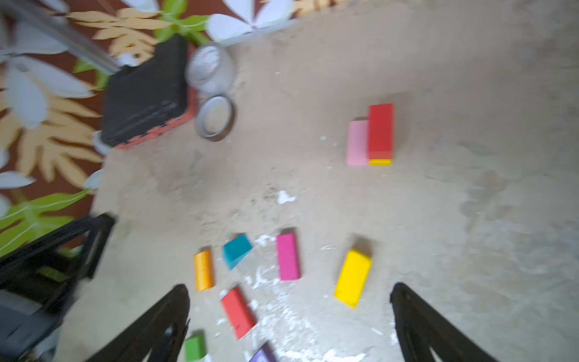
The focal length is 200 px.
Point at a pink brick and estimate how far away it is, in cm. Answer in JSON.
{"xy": [356, 142], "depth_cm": 29.9}
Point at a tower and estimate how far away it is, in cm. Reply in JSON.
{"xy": [380, 134], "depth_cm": 25.9}
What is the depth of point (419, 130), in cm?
28.3
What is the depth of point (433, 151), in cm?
27.1
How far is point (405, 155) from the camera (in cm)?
28.3
